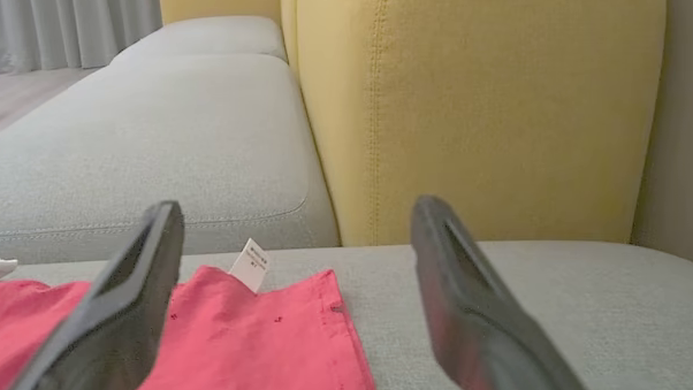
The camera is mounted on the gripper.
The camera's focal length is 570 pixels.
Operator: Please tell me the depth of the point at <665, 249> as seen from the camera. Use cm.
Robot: 61 cm.
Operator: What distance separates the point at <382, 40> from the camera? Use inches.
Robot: 21 in.
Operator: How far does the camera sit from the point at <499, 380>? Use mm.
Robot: 74 mm.
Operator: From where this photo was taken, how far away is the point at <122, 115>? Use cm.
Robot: 88 cm.
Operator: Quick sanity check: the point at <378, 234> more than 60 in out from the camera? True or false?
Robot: False.
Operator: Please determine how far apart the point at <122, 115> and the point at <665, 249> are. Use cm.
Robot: 76 cm.
